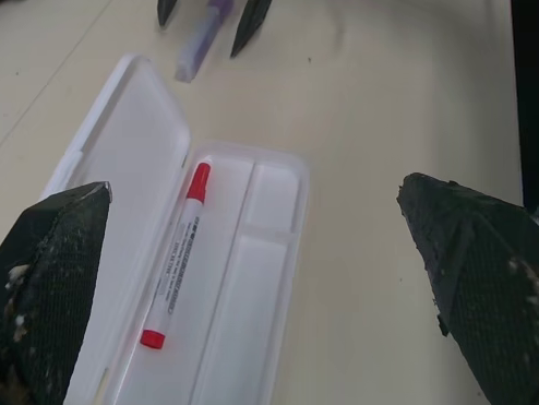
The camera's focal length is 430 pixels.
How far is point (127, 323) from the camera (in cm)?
24.7
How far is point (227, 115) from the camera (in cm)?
34.3
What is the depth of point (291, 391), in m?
0.229
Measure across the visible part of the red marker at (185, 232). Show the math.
Actual size: about 12.4 cm
Opposite edges: (150, 346), (207, 163)
Size in the image = sqrt((207 - 150)^2 + (346 - 163)^2) = 192 px
